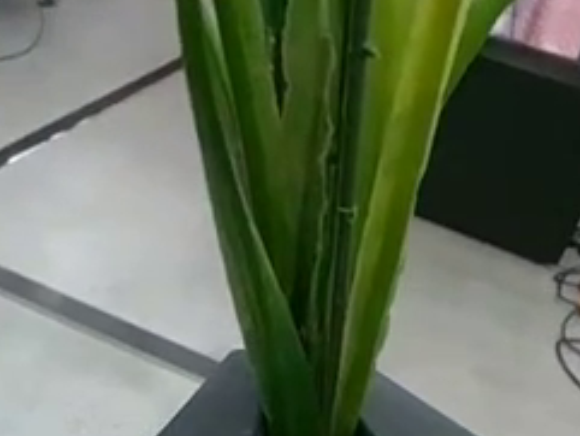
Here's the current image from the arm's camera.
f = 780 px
The z-distance from the camera to pixel (533, 51) is 8 ft.
From the viewpoint of this photo, pixel (70, 336) is 6 ft away.
Seen from the camera, pixel (152, 27) lies further off than pixel (1, 343) by about 7 ft.
The distance from the camera to pixel (135, 198) comes out to 8 ft.
Checking pixel (258, 109) against pixel (107, 338), the farther from the camera turns out to be pixel (107, 338).
The distance of pixel (1, 343) from pixel (258, 109) is about 6 ft.
